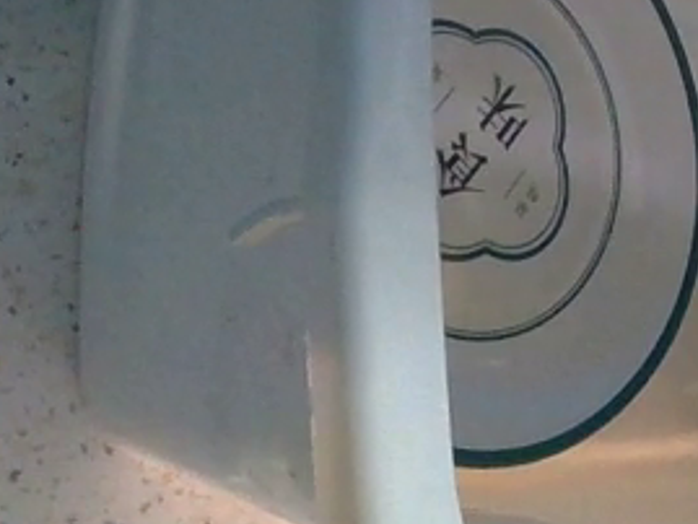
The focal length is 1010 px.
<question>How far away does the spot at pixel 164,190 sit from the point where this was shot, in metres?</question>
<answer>0.21 metres</answer>
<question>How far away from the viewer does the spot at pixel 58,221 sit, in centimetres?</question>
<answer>28 centimetres</answer>
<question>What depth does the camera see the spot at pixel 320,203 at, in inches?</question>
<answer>5 inches</answer>
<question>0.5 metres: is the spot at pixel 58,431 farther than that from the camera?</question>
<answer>No</answer>
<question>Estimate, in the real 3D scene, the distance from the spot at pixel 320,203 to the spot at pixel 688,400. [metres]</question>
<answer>0.32 metres</answer>
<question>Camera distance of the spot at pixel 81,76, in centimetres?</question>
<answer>28 centimetres</answer>
